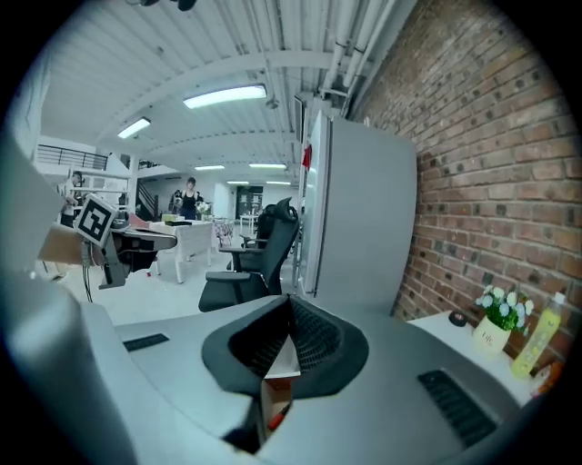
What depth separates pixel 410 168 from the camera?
20.85 inches

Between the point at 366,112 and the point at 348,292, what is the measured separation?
5.717 feet

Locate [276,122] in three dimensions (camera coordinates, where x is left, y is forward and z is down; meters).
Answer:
(0.289, 2.316, -2.161)

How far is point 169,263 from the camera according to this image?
191.7 cm

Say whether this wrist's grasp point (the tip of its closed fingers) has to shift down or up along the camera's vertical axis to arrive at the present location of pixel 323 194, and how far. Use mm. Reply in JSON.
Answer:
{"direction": "up", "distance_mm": 201}

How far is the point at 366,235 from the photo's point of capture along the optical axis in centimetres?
57.7

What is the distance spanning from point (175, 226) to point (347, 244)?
1.770 meters

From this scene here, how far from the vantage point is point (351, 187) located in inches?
21.70

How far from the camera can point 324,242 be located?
22.95 inches

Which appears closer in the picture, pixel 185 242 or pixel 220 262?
pixel 185 242

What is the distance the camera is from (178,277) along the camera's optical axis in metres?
1.457

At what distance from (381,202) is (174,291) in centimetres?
216.7

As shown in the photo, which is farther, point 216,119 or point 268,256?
point 216,119

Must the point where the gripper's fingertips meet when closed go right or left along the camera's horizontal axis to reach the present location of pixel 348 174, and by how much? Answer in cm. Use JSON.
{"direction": "right", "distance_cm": 25.4}

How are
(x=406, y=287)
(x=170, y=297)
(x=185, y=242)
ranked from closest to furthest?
(x=406, y=287) < (x=170, y=297) < (x=185, y=242)

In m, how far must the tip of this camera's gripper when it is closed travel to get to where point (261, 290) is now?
0.958

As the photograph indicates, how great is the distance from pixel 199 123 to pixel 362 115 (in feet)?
10.045

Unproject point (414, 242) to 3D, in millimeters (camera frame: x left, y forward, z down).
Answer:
(-689, 619, 66)

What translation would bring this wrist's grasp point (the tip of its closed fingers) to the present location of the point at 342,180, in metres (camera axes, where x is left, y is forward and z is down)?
(-0.225, 0.442, -0.267)

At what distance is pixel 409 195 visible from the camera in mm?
548

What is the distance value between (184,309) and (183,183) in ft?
15.707

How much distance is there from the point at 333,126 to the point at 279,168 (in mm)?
3641

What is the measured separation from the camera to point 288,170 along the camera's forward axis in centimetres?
388.3

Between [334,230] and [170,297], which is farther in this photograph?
[170,297]

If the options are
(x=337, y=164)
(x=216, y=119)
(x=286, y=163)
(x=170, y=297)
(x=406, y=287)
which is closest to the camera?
(x=337, y=164)

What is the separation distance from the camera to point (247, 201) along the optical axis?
3.982m

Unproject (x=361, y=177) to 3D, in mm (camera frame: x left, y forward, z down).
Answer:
(-308, 544, -232)
